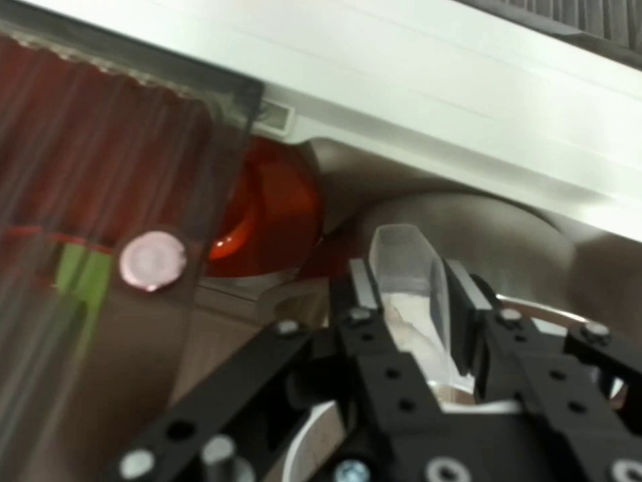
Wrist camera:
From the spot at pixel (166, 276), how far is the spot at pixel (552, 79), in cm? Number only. 13.9
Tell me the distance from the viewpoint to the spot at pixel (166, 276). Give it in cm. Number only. 11.8
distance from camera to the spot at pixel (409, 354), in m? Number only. 0.106
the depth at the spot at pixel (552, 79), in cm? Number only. 16.5
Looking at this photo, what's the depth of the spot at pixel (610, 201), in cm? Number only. 15.7
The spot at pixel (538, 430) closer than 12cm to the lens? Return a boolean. true
